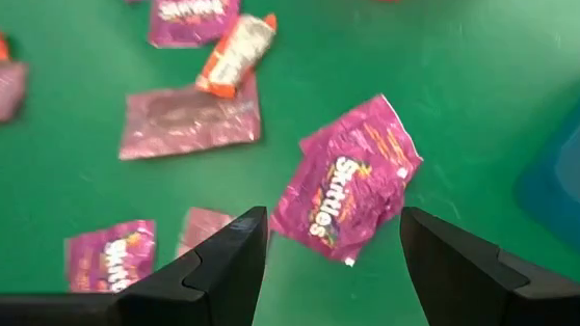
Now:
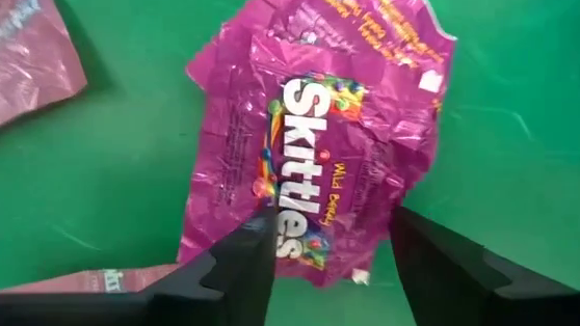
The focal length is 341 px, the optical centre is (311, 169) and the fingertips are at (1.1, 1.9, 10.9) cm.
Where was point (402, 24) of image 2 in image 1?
[397, 147]
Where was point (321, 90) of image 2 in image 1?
[353, 164]
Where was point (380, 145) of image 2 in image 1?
[372, 193]
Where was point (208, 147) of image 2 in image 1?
[299, 174]
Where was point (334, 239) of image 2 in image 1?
[341, 232]
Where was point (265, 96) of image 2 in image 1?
[329, 161]
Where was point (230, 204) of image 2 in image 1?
[299, 204]
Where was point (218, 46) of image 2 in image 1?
[316, 137]
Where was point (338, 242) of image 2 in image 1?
[343, 234]
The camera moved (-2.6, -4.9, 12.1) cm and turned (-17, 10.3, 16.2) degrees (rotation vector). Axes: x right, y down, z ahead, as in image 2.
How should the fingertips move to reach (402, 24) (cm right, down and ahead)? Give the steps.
In image 1: (397, 147)
Lens distortion: small
Without the rotation = (397, 147) rotated by (17, -10.3, -16.2) degrees = (314, 27)
Parallax in x = 314 - 402 = -88 px
Pixels from centre = 314 - 311 = 3 px
Depth = (focal length · move right - pixels from centre · move ahead) / parallax = (341 · (-2.6) - 3 · 12.1) / (-88) = (-886.6 - 36.3) / (-88) = -922.9 / (-88) = 10.5 cm
Right of the camera = (x - centre x) · depth / focal length = (402 - 311) · 10.5 / 341 = 2.8 cm
Down from the camera = (y - centre y) · depth / focal length = (24 - 169) · 10.5 / 341 = -4.5 cm
From the fingertips = (right, down, depth) - fingertips = (2.8, -4.5, 10.5) - (1.1, 1.9, 10.9) = (1.7, -6.4, -0.4) cm
Between the fingers? no
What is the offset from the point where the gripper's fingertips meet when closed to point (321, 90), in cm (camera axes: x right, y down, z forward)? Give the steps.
In image 1: (353, 164)
Lens distortion: small
Without the rotation = (353, 164) rotated by (17, -10.3, -16.2) degrees = (274, 57)
Parallax in x = 274 - 321 = -47 px
Pixels from centre = 274 - 311 = -37 px
Depth = (focal length · move right - pixels from centre · move ahead) / parallax = (341 · (-2.6) - (-37) · 12.1) / (-47) = (-886.6 - (-447.7)) / (-47) = -438.9 / (-47) = 9.3 cm
Right of the camera = (x - centre x) · depth / focal length = (321 - 311) · 9.3 / 341 = 0.3 cm
Down from the camera = (y - centre y) · depth / focal length = (90 - 169) · 9.3 / 341 = -2.2 cm
From the fingertips = (right, down, depth) - fingertips = (0.3, -2.2, 9.3) - (1.1, 1.9, 10.9) = (-0.8, -4.1, -1.6) cm
Between the fingers? no
